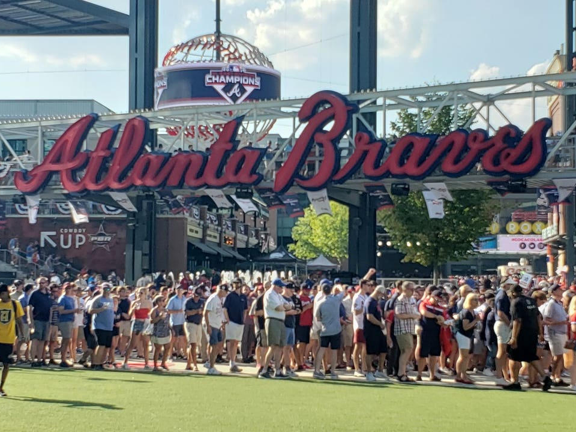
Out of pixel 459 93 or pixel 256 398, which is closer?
pixel 256 398

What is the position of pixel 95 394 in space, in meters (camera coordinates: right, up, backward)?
(-2.90, -2.69, -15.08)

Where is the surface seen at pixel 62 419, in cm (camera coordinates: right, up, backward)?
(-271, -245, -1203)

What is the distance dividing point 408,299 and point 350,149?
18.2m

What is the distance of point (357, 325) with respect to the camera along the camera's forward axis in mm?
18782

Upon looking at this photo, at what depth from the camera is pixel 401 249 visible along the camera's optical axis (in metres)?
45.1

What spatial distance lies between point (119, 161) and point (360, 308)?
68.8 feet

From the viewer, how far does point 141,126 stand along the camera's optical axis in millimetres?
37051

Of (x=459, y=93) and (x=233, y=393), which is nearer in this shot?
(x=233, y=393)

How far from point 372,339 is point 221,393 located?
376 centimetres

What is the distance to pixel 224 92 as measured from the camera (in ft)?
202

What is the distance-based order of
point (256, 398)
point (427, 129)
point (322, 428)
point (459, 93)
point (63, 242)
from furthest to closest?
point (63, 242)
point (427, 129)
point (459, 93)
point (256, 398)
point (322, 428)

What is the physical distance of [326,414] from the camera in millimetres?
12741

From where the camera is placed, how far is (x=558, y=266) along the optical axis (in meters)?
71.3

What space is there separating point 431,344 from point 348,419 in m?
5.96

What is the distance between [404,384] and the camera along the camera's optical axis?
56.8 ft

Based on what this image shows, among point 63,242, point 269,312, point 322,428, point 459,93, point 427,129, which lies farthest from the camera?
point 63,242

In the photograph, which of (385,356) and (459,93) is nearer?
(385,356)

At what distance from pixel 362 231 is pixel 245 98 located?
27264 mm

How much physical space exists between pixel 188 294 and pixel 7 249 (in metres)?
34.3

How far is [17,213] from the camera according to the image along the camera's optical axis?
55.1 metres

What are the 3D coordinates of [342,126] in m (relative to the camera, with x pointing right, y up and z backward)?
(1.83, 3.02, -33.43)

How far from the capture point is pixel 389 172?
3254 centimetres
